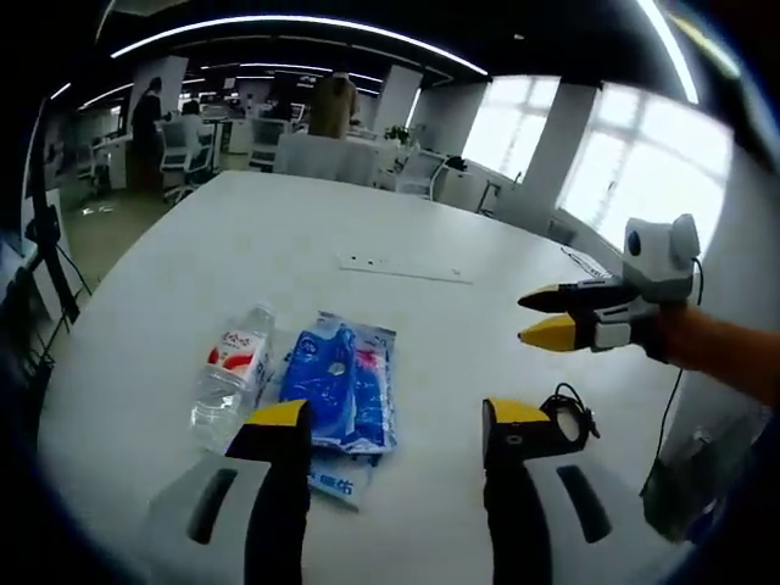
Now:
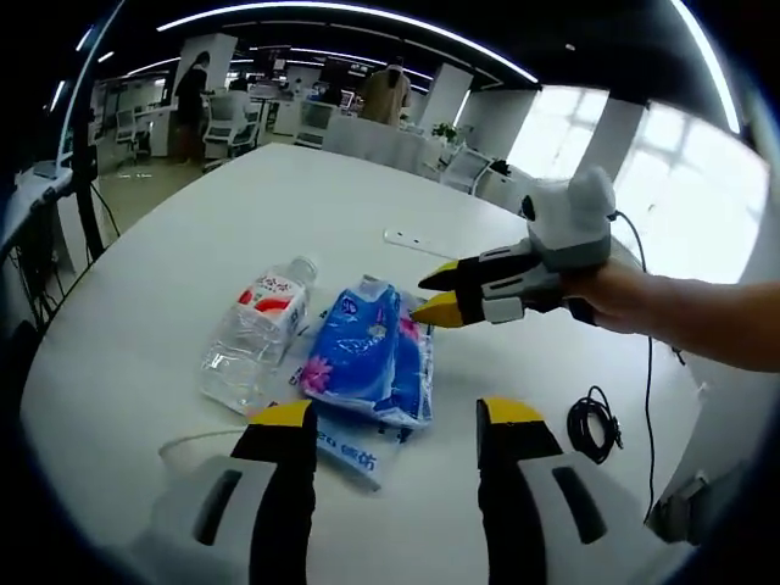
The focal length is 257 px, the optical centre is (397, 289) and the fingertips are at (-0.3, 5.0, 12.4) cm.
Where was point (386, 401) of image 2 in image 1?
[351, 434]
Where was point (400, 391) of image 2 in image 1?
[365, 422]
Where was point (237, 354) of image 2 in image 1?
[216, 411]
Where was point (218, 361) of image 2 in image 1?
[199, 418]
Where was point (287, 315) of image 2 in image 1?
[252, 368]
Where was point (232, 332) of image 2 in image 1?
[207, 392]
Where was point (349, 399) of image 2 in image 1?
[317, 438]
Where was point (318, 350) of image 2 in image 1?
[286, 394]
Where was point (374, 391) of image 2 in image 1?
[339, 428]
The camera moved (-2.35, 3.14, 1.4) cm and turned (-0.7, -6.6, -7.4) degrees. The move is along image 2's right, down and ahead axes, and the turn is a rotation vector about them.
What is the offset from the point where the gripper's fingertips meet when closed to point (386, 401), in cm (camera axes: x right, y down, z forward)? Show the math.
In image 1: (351, 434)
Lens distortion: too large to triangulate
Depth ≈ 17.6 cm
Right of the camera ≈ -0.8 cm
Down from the camera ≈ 8.2 cm
Offset = (right, down, depth) - fingertips = (-0.8, 8.2, 17.6) - (-0.3, 5.0, 12.4) = (-0.5, 3.2, 5.2) cm
Would closing now pinch that exact spot? no
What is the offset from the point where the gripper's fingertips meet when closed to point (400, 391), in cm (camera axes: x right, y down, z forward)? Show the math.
In image 1: (365, 422)
Lens distortion: too large to triangulate
Depth ≈ 20.3 cm
Right of the camera ≈ 0.3 cm
Down from the camera ≈ 8.6 cm
Offset = (right, down, depth) - fingertips = (0.3, 8.6, 20.3) - (-0.3, 5.0, 12.4) = (0.6, 3.6, 7.9) cm
Would closing now pinch that exact spot? no
